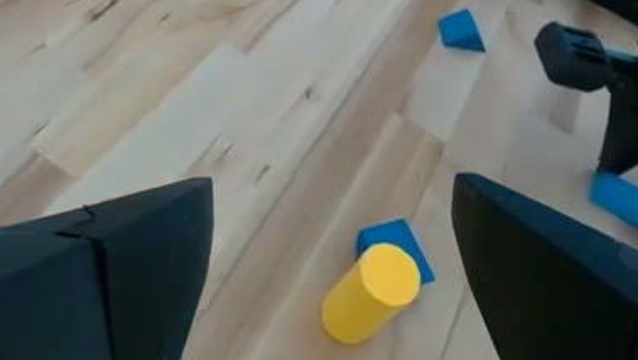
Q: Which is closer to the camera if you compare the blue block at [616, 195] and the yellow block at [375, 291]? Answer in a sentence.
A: When the blue block at [616, 195] and the yellow block at [375, 291] are compared by distance to the camera, the closer is the yellow block.
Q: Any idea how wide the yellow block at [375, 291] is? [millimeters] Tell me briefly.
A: Measured across, the yellow block at [375, 291] comes to 27 mm.
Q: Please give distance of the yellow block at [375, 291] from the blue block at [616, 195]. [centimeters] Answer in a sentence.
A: The straight-line distance between the yellow block at [375, 291] and the blue block at [616, 195] is 24.6 cm.
